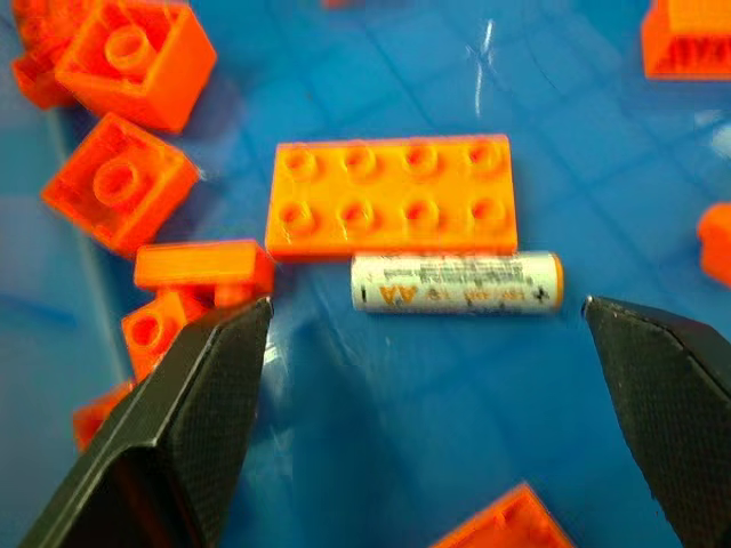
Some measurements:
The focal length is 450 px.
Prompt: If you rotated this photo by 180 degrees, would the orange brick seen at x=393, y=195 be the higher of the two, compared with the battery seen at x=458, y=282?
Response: No

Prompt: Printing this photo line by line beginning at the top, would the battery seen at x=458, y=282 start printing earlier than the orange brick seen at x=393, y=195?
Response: No

